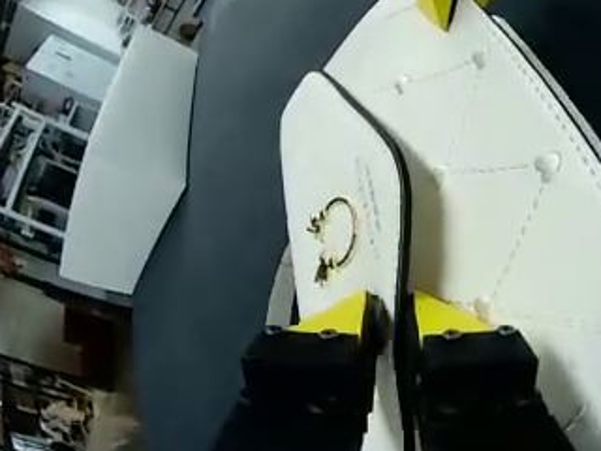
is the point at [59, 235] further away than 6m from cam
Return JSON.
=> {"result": false}
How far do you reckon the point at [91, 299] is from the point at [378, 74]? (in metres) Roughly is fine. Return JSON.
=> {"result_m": 3.4}
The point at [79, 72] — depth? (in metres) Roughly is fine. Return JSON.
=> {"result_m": 4.0}
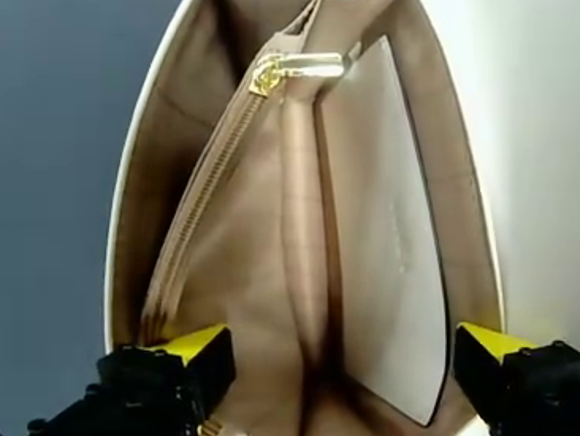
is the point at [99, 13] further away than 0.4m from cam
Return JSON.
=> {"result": false}
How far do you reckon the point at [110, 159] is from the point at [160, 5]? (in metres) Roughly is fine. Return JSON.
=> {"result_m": 0.1}
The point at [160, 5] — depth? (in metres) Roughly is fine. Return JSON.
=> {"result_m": 0.2}
